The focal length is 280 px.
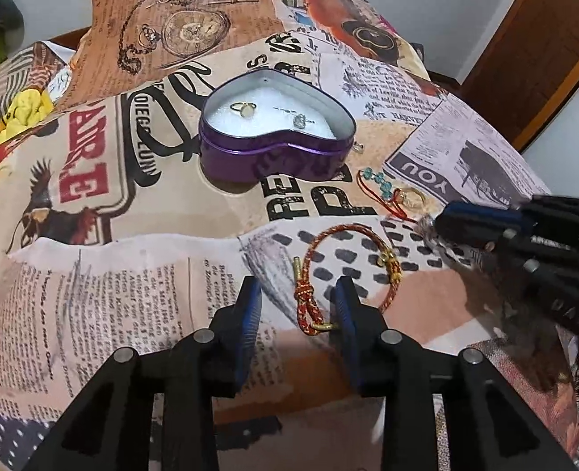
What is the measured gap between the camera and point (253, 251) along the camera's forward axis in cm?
14.5

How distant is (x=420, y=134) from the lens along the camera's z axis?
244 mm

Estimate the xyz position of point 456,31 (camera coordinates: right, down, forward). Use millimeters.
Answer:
(1175, -1413, 1260)

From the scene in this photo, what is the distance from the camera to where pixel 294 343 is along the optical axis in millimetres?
111

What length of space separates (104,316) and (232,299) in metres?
0.067

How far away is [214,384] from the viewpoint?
67 millimetres

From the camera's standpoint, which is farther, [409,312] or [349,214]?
[349,214]

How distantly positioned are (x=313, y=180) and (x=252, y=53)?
190 millimetres

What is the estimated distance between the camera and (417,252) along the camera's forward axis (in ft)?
0.506

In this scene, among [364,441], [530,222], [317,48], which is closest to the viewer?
[364,441]

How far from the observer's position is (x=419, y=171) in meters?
0.210

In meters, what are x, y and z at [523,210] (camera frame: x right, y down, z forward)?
(0.147, -0.012, 0.126)

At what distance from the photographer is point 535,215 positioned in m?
0.118

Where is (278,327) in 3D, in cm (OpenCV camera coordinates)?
(-0.5, 4.1, 11.6)

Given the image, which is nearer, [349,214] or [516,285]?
[516,285]

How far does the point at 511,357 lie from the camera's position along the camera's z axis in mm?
106

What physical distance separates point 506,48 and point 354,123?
6.981 ft

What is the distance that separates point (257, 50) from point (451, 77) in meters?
2.248

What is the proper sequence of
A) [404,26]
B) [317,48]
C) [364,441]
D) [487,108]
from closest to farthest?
[364,441] < [317,48] < [404,26] < [487,108]

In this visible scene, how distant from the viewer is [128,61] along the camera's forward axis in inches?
13.20

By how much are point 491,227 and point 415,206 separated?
0.071 meters

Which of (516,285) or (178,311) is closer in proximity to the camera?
(516,285)

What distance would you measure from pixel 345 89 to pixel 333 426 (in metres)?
0.286
